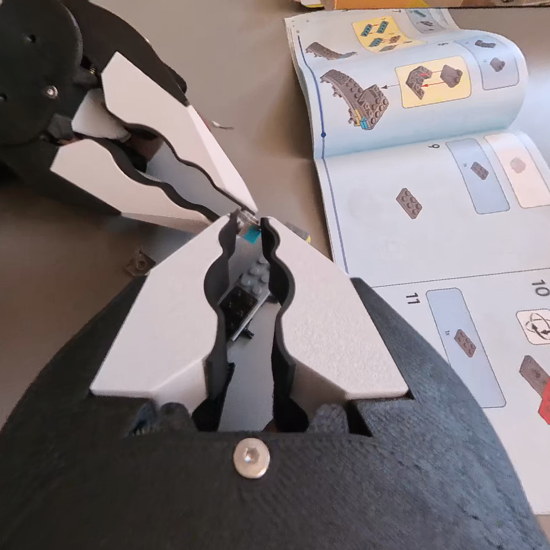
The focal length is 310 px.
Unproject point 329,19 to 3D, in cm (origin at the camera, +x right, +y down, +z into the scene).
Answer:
(5.1, -24.6, 27.6)

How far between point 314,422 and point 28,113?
17.8 centimetres

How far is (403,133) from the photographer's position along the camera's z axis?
0.199 m

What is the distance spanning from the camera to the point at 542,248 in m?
0.172

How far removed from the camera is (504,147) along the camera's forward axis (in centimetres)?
19.1

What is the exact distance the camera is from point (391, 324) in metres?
0.085

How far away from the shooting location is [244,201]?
164 millimetres

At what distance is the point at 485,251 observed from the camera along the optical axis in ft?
0.574

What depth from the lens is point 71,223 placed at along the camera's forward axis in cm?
21.8

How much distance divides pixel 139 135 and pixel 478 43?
224 millimetres

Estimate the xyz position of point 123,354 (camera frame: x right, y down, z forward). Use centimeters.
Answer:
(-3.6, 1.8, 7.0)

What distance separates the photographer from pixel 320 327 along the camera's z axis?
0.270 ft

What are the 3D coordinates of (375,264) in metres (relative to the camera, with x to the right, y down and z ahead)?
(0.056, -0.008, 0.179)

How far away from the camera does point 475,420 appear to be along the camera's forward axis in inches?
2.64

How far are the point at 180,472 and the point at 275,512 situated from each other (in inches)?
0.61

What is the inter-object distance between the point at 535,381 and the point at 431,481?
0.440ft
